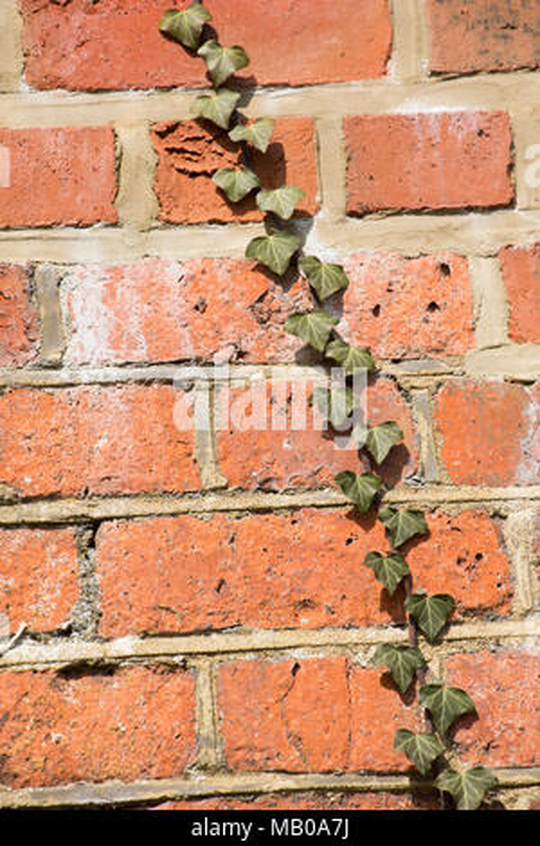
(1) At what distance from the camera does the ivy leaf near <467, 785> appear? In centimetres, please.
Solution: Depth: 81.9 centimetres.
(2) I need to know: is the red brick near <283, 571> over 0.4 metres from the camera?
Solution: Yes
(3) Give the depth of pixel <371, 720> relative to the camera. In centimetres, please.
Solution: It's roughly 82.7 centimetres from the lens.
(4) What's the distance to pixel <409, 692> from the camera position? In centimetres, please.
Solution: Roughly 83.1 centimetres from the viewpoint.
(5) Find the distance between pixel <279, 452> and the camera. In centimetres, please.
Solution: I'd say 84.2 centimetres.
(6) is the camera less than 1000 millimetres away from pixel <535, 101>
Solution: Yes
